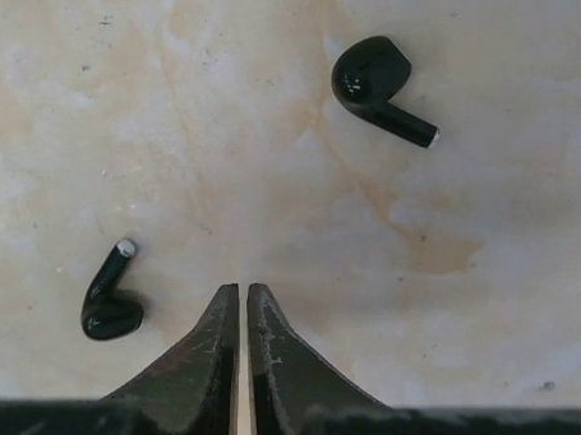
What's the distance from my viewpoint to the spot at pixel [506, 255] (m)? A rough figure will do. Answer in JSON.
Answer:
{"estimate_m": 0.15}
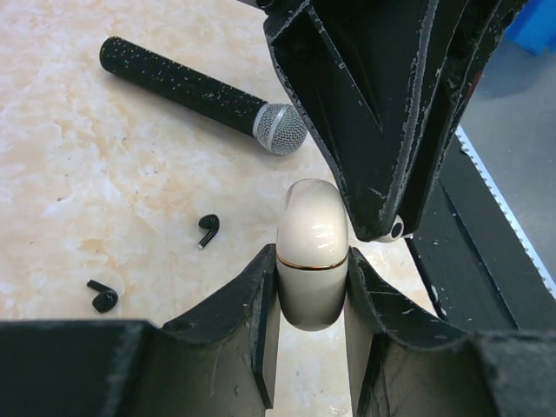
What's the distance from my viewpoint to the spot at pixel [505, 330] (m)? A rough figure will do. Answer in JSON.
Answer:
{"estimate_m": 0.32}
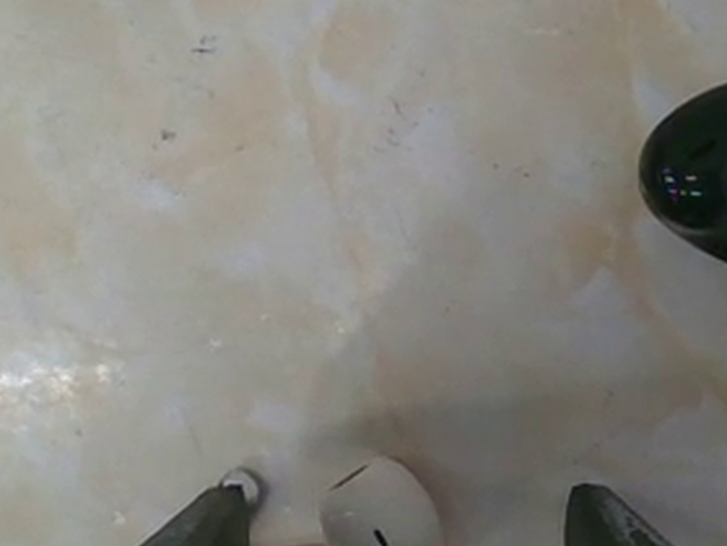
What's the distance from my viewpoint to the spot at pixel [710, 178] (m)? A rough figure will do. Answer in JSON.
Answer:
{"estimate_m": 0.12}
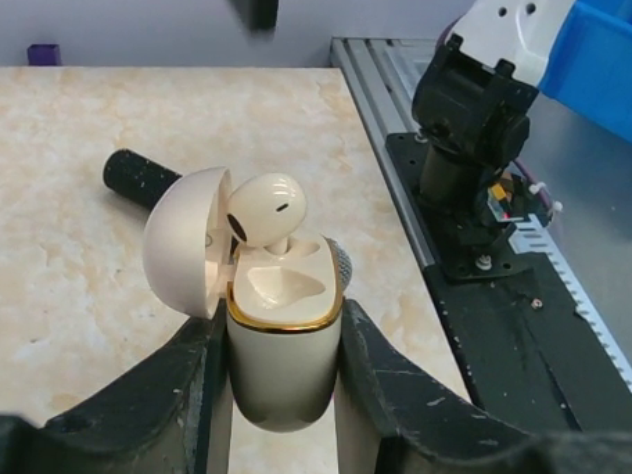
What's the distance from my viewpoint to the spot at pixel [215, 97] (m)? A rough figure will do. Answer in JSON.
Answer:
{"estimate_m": 0.66}
